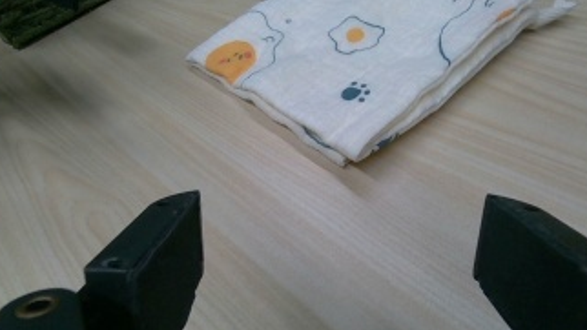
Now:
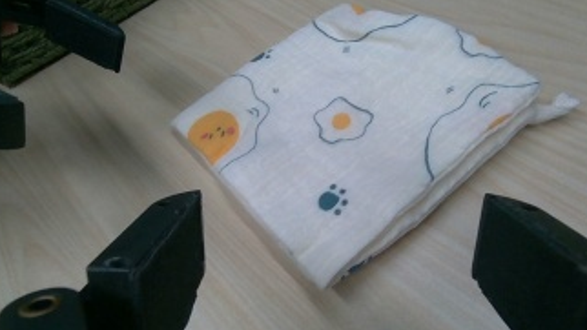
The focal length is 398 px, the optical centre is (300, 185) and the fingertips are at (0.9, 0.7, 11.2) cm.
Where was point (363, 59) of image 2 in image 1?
out of view
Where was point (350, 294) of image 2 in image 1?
[379, 172]
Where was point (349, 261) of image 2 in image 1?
[378, 132]
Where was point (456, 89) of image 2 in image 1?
out of view
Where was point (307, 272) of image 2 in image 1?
[338, 146]
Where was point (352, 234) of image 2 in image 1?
[379, 112]
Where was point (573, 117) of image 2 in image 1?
[570, 22]
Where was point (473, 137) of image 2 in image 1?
[483, 27]
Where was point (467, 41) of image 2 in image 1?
out of view
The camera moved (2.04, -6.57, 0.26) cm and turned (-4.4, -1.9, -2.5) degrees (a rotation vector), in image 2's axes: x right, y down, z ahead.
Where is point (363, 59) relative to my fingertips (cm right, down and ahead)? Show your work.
Match in image 1: out of view, so can't triangulate
Estimated depth ~ 22.9 cm
Right of the camera = (x - centre x) * depth / focal length = (363 - 300) * 22.9 / 398 = 3.6 cm
Down from the camera = (y - centre y) * depth / focal length = (59 - 185) * 22.9 / 398 = -7.2 cm
From the fingertips = (right, down, depth) - fingertips = (3.6, -7.2, 22.9) - (0.9, 0.7, 11.2) = (2.7, -7.9, 11.7) cm
Would the fingertips close on that exact spot? no
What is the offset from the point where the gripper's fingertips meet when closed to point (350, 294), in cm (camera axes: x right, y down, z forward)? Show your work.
Match in image 1: (379, 172)
Lens distortion: small
Corrected for the turn = (379, 172) rotated by (4.4, 1.9, 2.5) degrees = (394, 145)
Parallax in y = 145 - 294 = -149 px
Pixels from centre = 145 - 185 = -40 px
Depth = (focal length * move down - pixels from centre * move ahead) / parallax = (398 * (-6.57) - (-40) * 0.26) / (-149) = (-2614.86 - (-10.4)) / (-149) = -2604.46 / (-149) = 17.5 cm
Right of the camera = (x - centre x) * depth / focal length = (350 - 300) * 17.5 / 398 = 2.2 cm
Down from the camera = (y - centre y) * depth / focal length = (294 - 185) * 17.5 / 398 = 4.8 cm
From the fingertips = (right, down, depth) - fingertips = (2.2, 4.8, 17.5) - (0.9, 0.7, 11.2) = (1.3, 4.1, 6.3) cm
Would the fingertips close on that exact spot? no
